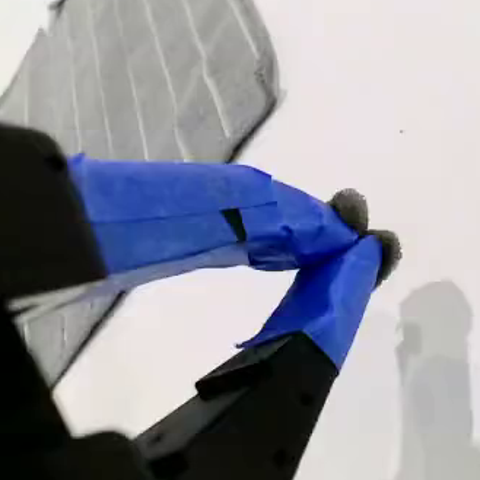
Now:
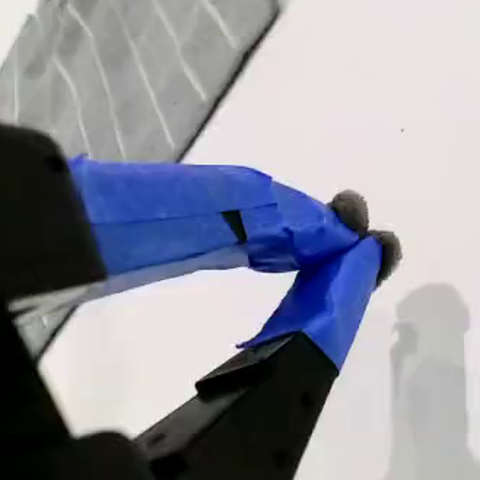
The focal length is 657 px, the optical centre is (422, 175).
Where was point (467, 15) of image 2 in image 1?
[462, 15]
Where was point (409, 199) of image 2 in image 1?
[410, 199]
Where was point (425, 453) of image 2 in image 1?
[433, 450]
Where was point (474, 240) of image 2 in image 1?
[476, 236]
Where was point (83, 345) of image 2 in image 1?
[94, 358]
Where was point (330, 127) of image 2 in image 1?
[331, 132]
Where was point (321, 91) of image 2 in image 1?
[321, 96]
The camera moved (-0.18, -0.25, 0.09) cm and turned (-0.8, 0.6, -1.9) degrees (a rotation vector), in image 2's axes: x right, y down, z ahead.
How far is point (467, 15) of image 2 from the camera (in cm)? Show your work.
Same point in image 1: (462, 15)
Lens distortion: small
Corrected for the turn = (462, 15) rotated by (0.8, -0.6, 1.9) degrees = (461, 7)
Disparity in y = 7 - 15 = -8 px, too small to triangulate
Depth by eye ≈ 18.9 cm
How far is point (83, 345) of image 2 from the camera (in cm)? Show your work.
Same point in image 1: (94, 358)
Lens distortion: small
Corrected for the turn = (94, 358) rotated by (0.8, -0.6, 1.9) degrees = (81, 338)
Disparity in y = 338 - 345 = -7 px, too small to triangulate
Depth by eye ≈ 28.5 cm
